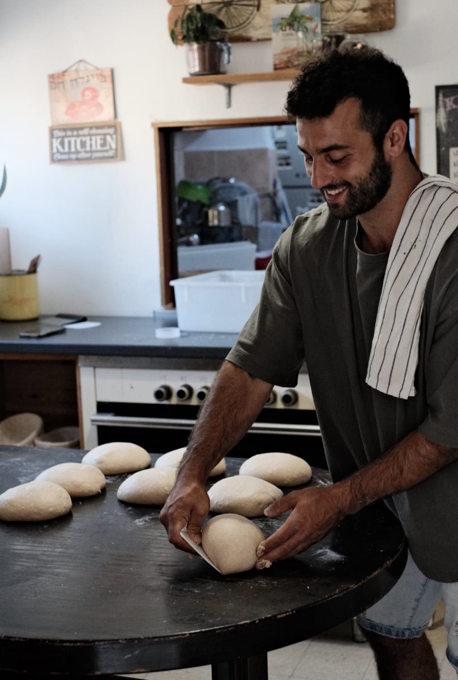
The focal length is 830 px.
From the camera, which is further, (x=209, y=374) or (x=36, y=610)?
(x=209, y=374)

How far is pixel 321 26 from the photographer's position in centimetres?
303

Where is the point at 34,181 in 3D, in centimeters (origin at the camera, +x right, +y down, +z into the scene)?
(-83, -68, 356)

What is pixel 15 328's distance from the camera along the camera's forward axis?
328 cm

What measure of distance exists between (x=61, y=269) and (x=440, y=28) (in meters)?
1.80

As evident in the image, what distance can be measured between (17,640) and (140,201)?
249 centimetres

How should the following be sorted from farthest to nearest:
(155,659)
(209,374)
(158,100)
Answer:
(158,100) > (209,374) > (155,659)

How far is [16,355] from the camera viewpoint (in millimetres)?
3020

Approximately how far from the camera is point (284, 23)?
2.96m

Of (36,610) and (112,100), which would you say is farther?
(112,100)

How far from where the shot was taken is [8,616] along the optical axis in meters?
1.22

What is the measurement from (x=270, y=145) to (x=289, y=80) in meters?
0.31

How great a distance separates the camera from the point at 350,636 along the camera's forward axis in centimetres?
269

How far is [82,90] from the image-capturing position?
342 centimetres

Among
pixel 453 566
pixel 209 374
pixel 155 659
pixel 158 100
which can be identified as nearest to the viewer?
pixel 155 659

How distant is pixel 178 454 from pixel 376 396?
0.52 metres

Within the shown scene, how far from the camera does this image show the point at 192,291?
3.04 metres

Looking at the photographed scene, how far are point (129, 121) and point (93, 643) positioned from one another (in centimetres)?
261

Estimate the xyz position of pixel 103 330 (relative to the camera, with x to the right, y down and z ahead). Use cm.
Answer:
(-48, -4, 320)

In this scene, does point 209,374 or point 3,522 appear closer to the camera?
point 3,522

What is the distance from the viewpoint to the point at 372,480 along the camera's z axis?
4.91 feet

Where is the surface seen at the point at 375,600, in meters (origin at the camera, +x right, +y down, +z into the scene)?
(0.23, 0.42, 1.33)

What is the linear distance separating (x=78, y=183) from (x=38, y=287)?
482 millimetres
